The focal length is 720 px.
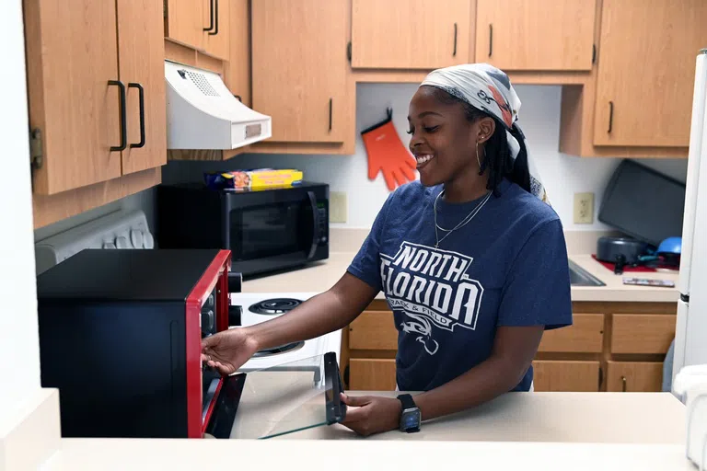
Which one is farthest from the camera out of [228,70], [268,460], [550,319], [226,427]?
[228,70]

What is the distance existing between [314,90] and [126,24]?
1529 millimetres

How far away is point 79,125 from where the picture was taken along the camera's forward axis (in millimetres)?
1029

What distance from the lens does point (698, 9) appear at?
2.64 meters

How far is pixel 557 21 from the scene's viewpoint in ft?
8.81

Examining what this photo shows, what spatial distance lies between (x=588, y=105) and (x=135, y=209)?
1706 mm

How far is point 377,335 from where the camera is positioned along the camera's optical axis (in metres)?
2.62

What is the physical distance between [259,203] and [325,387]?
4.85 ft

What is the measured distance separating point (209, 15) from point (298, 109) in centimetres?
79

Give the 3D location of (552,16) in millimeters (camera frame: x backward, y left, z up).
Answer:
(-2684, -740, 815)

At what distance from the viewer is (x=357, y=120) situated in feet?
10.3

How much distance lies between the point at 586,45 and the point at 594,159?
1.99 feet

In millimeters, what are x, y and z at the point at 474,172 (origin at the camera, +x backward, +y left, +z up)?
(-1513, -253, 132)

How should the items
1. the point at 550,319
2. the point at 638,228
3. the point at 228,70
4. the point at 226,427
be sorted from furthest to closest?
the point at 638,228 > the point at 228,70 > the point at 550,319 > the point at 226,427

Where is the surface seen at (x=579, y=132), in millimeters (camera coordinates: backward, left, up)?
(-2812, -879, 403)

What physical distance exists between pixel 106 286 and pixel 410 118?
2.40 feet

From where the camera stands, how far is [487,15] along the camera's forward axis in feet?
8.79

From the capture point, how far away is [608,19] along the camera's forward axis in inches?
105

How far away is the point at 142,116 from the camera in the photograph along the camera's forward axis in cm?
130

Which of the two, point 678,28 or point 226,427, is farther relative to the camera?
point 678,28

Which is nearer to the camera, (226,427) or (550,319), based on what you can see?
(226,427)

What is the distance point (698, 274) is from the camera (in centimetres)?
219

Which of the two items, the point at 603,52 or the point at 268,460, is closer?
the point at 268,460
